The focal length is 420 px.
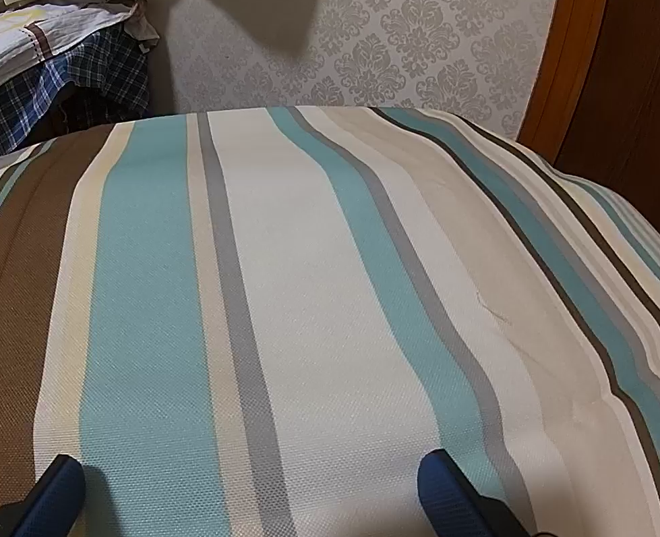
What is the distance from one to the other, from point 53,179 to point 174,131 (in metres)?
0.101

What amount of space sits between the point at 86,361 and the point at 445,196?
0.186 m

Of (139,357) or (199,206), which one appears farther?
(199,206)

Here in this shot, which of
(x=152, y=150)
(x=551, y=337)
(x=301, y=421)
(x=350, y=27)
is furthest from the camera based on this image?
(x=350, y=27)

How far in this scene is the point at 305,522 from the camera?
0.308 ft

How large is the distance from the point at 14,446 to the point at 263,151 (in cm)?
19.5

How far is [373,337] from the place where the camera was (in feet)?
0.466

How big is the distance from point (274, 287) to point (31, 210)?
13.8cm

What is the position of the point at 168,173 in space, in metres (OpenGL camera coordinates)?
(-0.079, 0.051, -0.196)

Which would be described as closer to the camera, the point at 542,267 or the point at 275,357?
the point at 275,357

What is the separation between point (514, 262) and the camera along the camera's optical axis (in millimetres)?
186

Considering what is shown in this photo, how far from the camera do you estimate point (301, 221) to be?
0.587ft

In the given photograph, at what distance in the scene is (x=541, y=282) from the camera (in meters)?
0.180

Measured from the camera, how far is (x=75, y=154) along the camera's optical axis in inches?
9.08

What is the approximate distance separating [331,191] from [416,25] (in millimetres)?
486

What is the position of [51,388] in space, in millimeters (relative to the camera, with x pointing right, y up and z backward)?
(-89, -36, -107)

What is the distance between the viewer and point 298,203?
0.188 metres

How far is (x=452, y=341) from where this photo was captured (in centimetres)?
14.6

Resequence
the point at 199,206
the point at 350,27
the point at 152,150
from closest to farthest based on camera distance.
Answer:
the point at 199,206, the point at 152,150, the point at 350,27

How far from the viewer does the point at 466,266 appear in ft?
0.580

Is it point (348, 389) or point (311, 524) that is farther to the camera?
point (348, 389)

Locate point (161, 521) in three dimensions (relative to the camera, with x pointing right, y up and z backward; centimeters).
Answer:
(-4.2, -6.6, -8.7)

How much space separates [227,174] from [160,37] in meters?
0.734
